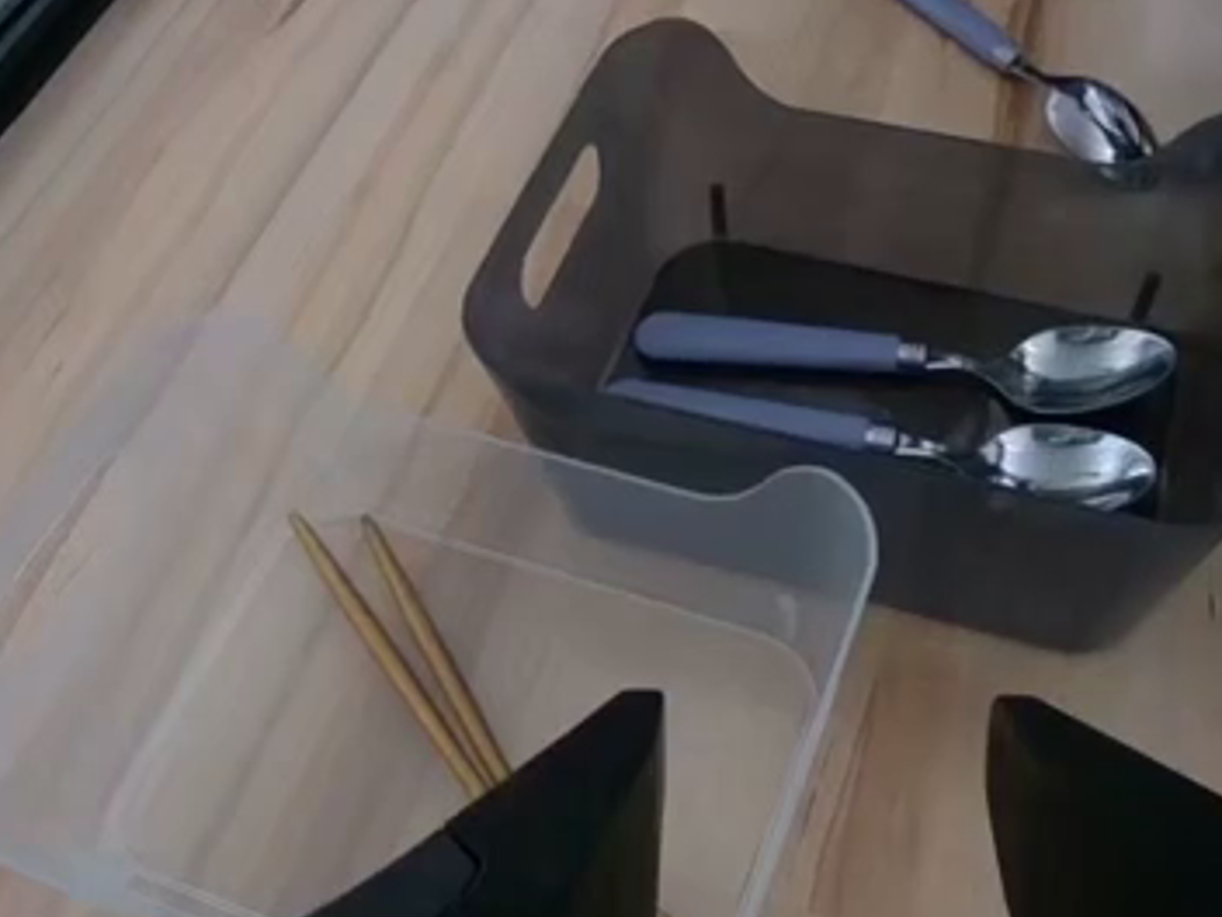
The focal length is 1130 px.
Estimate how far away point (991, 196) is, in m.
0.343
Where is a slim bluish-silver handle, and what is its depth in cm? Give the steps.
Location: (678, 338)
Edges: (636, 335), (903, 350)
Apparent span = sqrt((903 - 636)**2 + (350 - 335)**2) = 267 px
True span ~ 8.5 cm
Depth = focal length * true span / apparent span = 1130 * 8.5 / 267 = 36.0 cm
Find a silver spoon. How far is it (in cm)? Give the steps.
Location: (1088, 366)
Edges: (650, 359), (1170, 372)
Apparent span = sqrt((1170 - 650)**2 + (372 - 359)**2) = 520 px
True span ~ 15.8 cm
Depth = focal length * true span / apparent span = 1130 * 15.8 / 520 = 34.3 cm
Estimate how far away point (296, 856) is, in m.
0.289
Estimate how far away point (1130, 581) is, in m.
0.262
